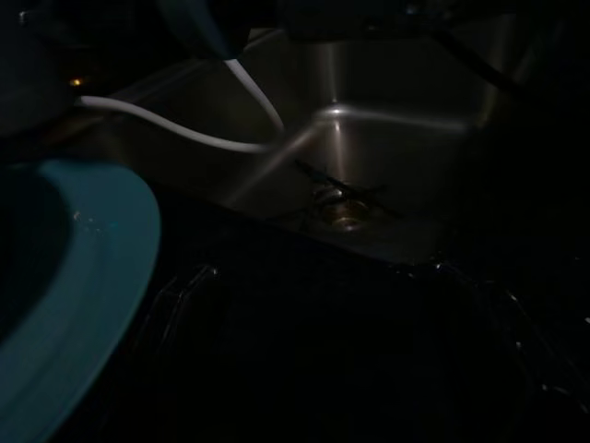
Operator: Can you measure point x=17, y=382 to point x=87, y=118 (centimetres)? Just the number.
Robot: 30.2
Operator: Range to point x=17, y=382 (centimetres)? Just the number.
Robot: 12.1
Operator: What's the straight distance from point x=134, y=250 over to point x=305, y=222 (centimetres)? Just the number.
Robot: 34.1
Operator: At what distance from the camera does point x=134, y=250 appear (centimetres)? Just the number.
Robot: 14.1
Operator: Camera distance of point x=87, y=118 (centimetres)? Just the number.
Robot: 35.9
